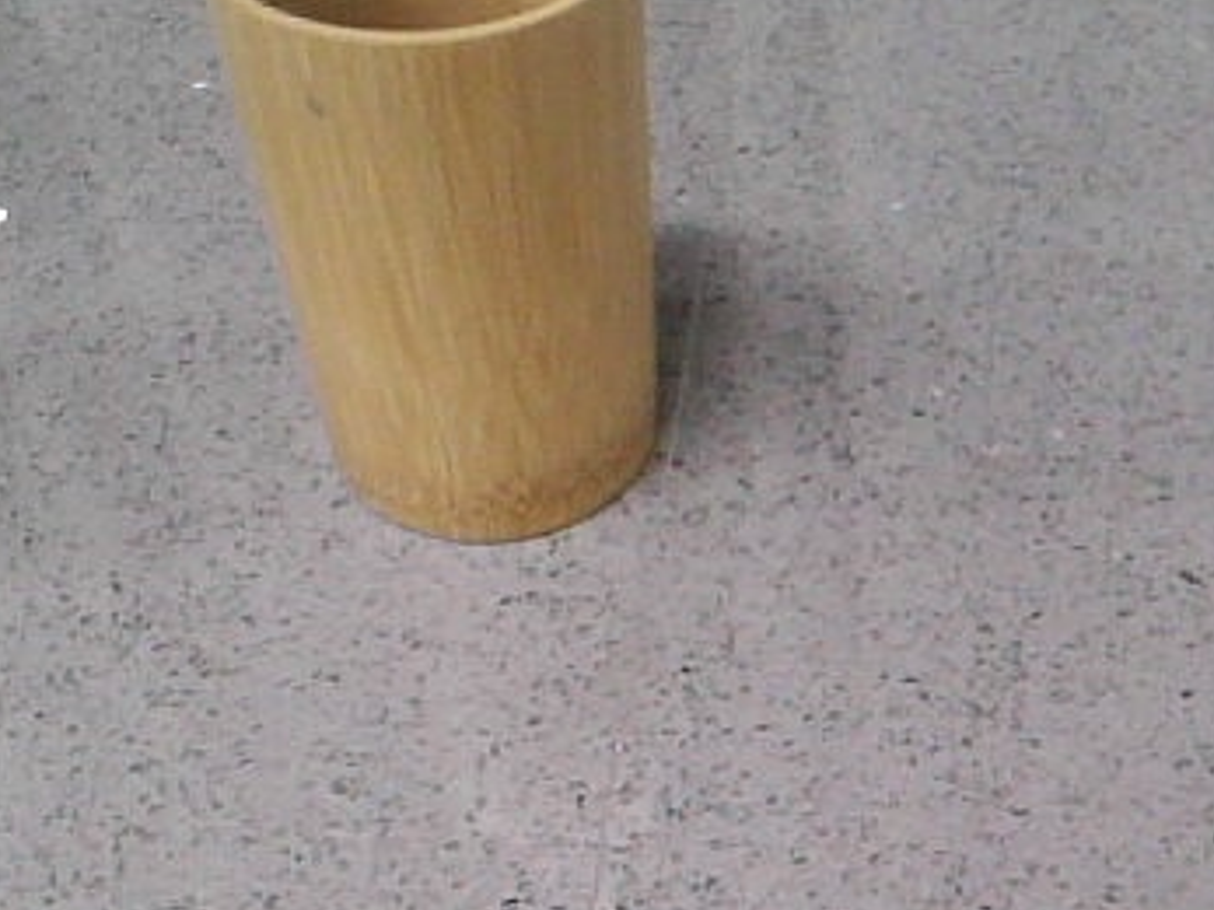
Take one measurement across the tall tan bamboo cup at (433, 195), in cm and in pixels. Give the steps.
True size: about 7.7 cm
Endpoints: (268, 203), (649, 185)
Apparent size = sqrt((649 - 268)^2 + (203 - 185)^2) = 381 px
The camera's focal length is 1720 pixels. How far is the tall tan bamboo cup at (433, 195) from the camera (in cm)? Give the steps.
Distance = focal length * true size / apparent size = 1720 * 7.7 / 381 = 34.8 cm
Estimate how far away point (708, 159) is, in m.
0.485
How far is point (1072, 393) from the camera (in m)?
0.429
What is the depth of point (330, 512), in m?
0.399
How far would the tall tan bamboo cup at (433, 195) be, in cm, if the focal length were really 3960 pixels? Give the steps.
Distance = focal length * true size / apparent size = 3960 * 7.7 / 381 = 80.0 cm
